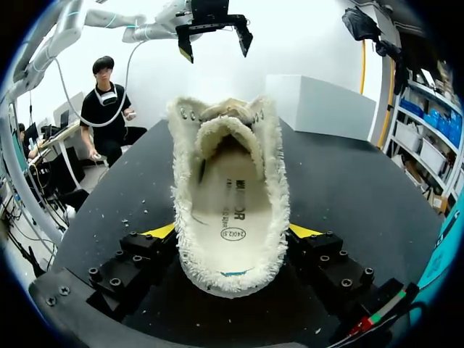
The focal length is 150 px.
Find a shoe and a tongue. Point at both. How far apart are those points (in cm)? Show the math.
Shoe: pixel (230, 190), depth ~ 13.6 cm
Tongue: pixel (214, 130), depth ~ 11.8 cm
Gap across the image ~ 5.0 cm
Depth gap = 13.6 - 11.8 = 1.8 cm
Distance = sqrt(gap across the image**2 + depth gap**2) = sqrt(5.0**2 + 1.8**2) = 5.3 cm
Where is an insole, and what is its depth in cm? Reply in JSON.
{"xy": [230, 212], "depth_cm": 11.8}
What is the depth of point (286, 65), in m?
1.193
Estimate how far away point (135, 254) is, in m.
0.060
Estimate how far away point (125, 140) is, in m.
1.071
